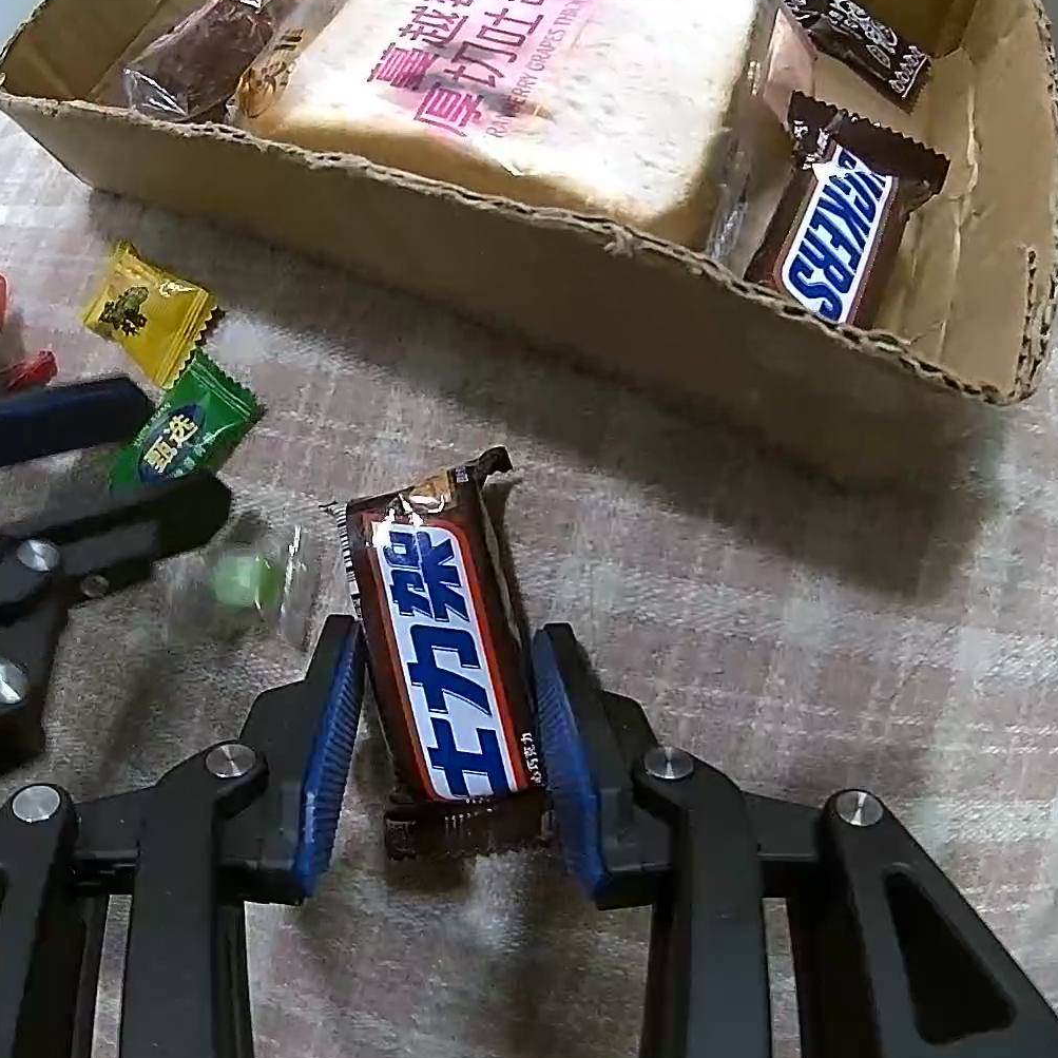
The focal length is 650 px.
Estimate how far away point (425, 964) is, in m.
0.113
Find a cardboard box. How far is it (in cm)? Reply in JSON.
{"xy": [861, 404], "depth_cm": 8.1}
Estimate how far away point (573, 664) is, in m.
0.102
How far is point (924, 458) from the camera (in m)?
0.086
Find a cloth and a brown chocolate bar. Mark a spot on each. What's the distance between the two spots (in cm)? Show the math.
Cloth: at (908, 628), depth ≈ 11.1 cm
Brown chocolate bar: at (427, 580), depth ≈ 11.4 cm
Difference across the image ≈ 10.4 cm
Depth difference = 11.4 − 11.1 = 0.3 cm
Total distance = √(difference across the image² + depth difference²) = √(10.4² + 0.3²) = 10.4 cm
